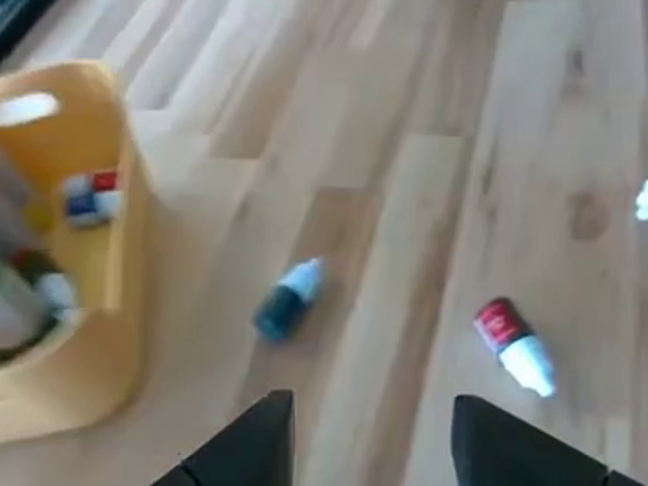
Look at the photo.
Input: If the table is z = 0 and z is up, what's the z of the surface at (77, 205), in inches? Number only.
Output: 0.6
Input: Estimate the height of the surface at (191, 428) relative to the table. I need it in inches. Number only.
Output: 0.0
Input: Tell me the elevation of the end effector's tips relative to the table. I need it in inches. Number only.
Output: 5.9
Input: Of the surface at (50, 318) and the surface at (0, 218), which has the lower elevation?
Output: surface at (50, 318)
